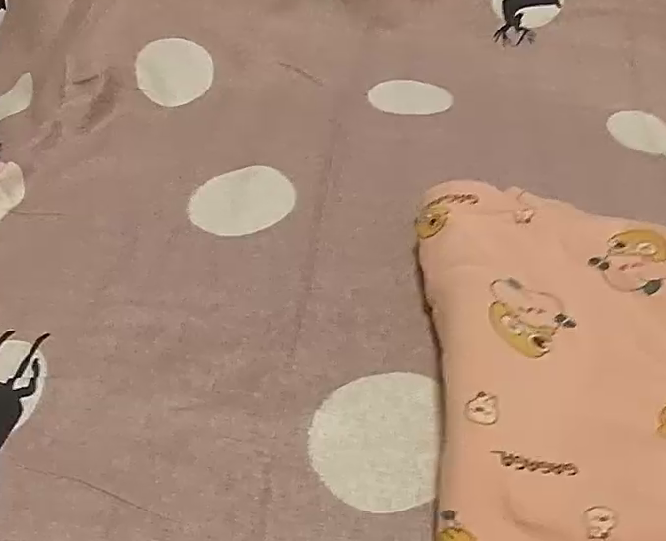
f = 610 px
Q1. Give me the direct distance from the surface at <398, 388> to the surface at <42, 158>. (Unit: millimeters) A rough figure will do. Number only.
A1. 315

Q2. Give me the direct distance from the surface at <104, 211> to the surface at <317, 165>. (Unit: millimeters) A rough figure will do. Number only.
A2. 136

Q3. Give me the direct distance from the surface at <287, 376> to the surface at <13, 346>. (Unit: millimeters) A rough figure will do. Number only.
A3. 144

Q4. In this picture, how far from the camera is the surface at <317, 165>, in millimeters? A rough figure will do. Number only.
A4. 389

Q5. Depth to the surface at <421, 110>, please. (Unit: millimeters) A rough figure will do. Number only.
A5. 446

